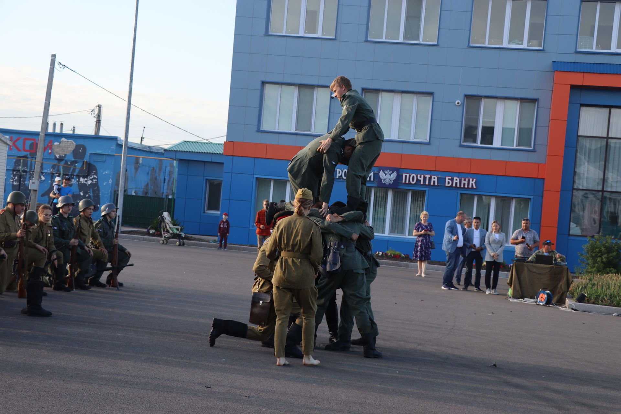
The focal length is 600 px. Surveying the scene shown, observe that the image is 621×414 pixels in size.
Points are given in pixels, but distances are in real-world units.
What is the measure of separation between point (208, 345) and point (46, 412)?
109 inches

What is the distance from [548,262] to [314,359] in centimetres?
940

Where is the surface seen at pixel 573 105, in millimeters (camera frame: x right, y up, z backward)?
(10551, 4061, -24047)

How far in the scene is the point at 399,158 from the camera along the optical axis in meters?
24.9

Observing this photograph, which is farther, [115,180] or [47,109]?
[115,180]

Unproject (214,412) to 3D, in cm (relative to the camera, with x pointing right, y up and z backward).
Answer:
(-77, -165, -482)

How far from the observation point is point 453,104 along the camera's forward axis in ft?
81.1

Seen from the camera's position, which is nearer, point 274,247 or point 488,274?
point 274,247

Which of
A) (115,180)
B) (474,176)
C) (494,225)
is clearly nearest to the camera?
(494,225)

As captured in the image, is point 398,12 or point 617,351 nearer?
point 617,351

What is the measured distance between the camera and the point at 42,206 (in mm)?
10078

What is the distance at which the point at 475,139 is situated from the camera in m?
24.9

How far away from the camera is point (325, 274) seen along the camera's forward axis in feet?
23.6

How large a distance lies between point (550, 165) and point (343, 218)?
18925 mm

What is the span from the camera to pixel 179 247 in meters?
23.3

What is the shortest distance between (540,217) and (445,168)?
4.26 m

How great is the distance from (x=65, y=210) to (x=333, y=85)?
5.89 meters

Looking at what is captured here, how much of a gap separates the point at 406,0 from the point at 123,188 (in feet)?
48.3

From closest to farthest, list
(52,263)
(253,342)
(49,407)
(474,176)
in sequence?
(49,407)
(253,342)
(52,263)
(474,176)

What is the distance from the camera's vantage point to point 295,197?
6.60 m

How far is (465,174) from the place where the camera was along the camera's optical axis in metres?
24.6

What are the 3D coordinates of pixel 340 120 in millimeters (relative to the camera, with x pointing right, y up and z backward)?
(370, 1062, -7344)

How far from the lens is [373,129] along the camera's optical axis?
24.9 ft
